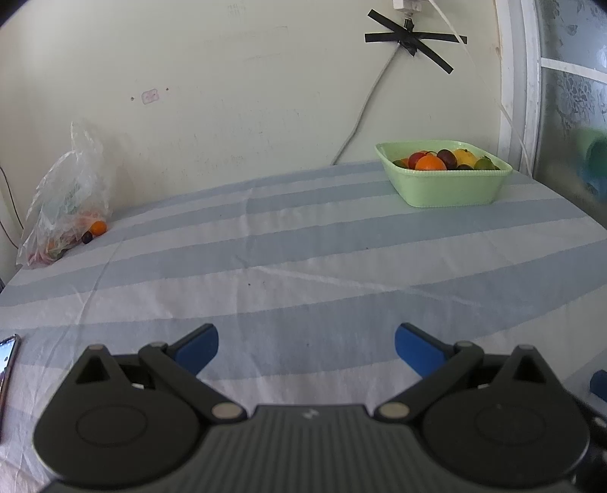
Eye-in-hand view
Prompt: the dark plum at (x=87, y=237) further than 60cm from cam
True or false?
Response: False.

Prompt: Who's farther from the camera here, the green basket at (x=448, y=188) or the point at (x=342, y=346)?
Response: The green basket at (x=448, y=188).

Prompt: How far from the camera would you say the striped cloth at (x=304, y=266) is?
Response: 26.2cm.

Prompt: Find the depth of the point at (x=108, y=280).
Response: 28.8cm.

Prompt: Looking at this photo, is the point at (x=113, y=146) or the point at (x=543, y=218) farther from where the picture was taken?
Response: The point at (x=113, y=146).

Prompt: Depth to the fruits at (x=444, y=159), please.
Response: 29.6cm.

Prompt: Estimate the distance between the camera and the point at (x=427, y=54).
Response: 40.4cm.

